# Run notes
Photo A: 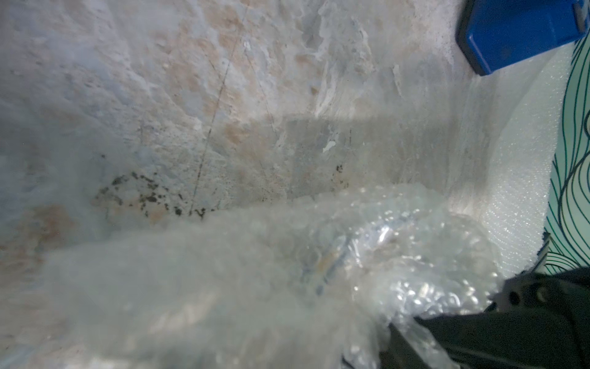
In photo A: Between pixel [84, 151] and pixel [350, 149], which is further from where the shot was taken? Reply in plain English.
Probably pixel [350, 149].
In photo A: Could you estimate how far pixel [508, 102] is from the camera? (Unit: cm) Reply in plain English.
The depth is 26.2 cm.
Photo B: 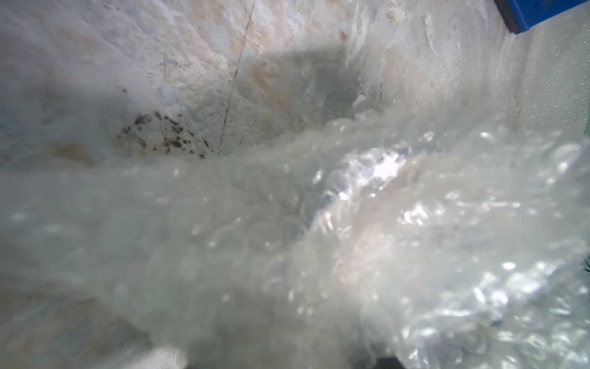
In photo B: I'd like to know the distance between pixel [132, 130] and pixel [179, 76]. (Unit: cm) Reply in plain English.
The distance is about 2.7 cm.
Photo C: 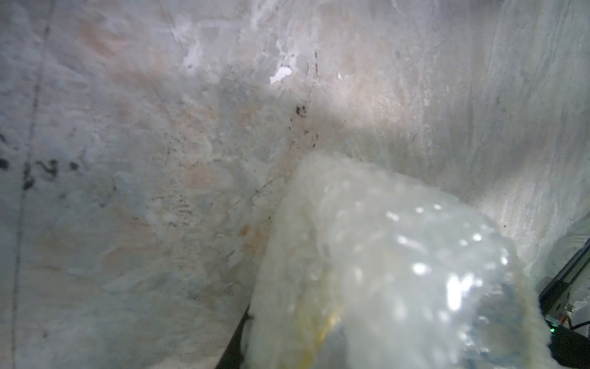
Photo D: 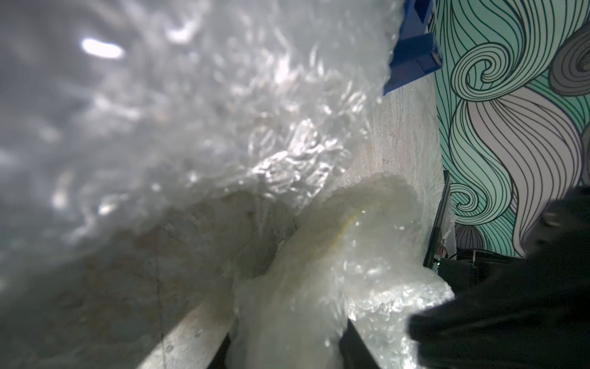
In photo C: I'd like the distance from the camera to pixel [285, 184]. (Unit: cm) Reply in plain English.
About 10.0 cm.
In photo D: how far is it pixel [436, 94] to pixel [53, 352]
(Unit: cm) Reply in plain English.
~70.9 cm
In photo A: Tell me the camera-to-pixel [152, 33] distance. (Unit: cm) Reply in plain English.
The camera is 8.6 cm from pixel [152, 33].
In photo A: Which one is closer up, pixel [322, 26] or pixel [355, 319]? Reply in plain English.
Pixel [355, 319] is closer to the camera.
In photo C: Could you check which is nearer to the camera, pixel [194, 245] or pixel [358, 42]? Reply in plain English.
That's pixel [194, 245].
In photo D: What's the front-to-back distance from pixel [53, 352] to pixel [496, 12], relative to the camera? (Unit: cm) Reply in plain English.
Just about 35.1 cm.
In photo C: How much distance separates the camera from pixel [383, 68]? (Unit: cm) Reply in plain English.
It's roughly 11.7 cm from the lens.
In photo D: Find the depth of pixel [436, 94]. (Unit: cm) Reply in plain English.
Maybe 53.6 cm.
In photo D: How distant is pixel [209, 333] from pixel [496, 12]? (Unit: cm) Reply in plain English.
My estimate is 68.8 cm.
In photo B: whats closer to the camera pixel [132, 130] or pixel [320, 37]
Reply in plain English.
Pretty sure it's pixel [132, 130].
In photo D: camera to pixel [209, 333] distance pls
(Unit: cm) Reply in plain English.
It's about 10.5 cm away.
